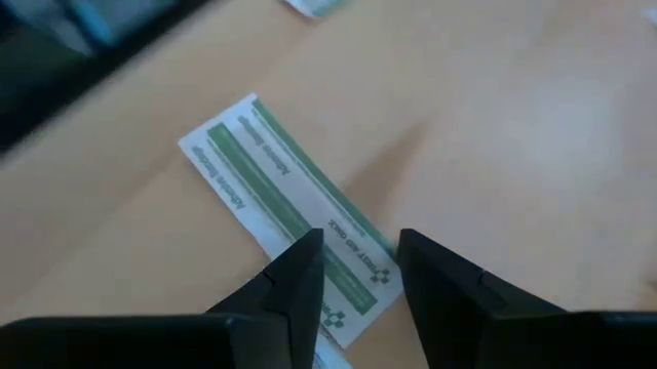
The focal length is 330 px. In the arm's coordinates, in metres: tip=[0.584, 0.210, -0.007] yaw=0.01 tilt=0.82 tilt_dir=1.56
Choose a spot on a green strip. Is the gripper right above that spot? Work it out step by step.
Green strip: at (290, 209)
Spot straight below the gripper: (367, 240)
Error right in the image ≈ -0.024 m
Error up in the image ≈ 0.006 m
Image right, in the arm's axes = (cos(yaw), sin(yaw)) = (cos(0.01), sin(0.01)) = (1.000, 0.010)
Image up, in the arm's axes = (-sin(yaw), cos(yaw)) = (-0.010, 1.000)
Move = error right × image right + error up × image up = -0.024 × (1.000, 0.010) + 0.006 × (-0.010, 1.000) = (-0.024, 0.006) m
Goal = tip + move = (0.584, 0.210) + (-0.024, 0.006) = (0.560, 0.216) m
Length of the move = √((-0.024)² + 0.006²) = 0.025 m
Lined up (within 0.02 m)? 0.025 ≥ 0.02, so no
